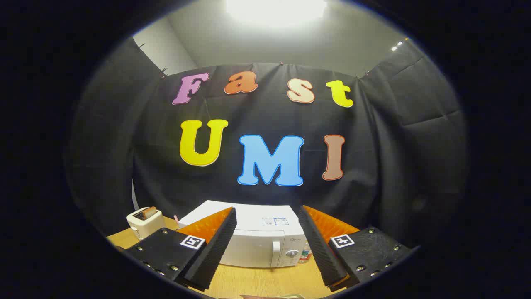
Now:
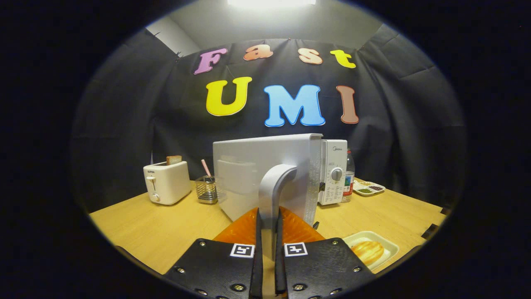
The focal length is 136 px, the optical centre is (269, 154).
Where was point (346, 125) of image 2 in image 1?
[327, 181]
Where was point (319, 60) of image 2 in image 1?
[311, 98]
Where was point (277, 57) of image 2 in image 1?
[262, 92]
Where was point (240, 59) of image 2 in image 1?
[221, 91]
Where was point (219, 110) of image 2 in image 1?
[192, 159]
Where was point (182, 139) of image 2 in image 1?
[158, 179]
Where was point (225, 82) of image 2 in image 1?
[200, 123]
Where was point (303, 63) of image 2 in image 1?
[291, 102]
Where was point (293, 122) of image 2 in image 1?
[267, 181]
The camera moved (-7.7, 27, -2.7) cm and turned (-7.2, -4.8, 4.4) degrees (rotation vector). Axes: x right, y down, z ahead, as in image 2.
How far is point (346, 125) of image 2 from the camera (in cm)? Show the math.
Same point in image 1: (327, 181)
Lens distortion: too large to triangulate
Depth ≈ 71.9 cm
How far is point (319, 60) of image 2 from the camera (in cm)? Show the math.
Same point in image 1: (311, 98)
Lens distortion: too large to triangulate
Depth ≈ 71.9 cm
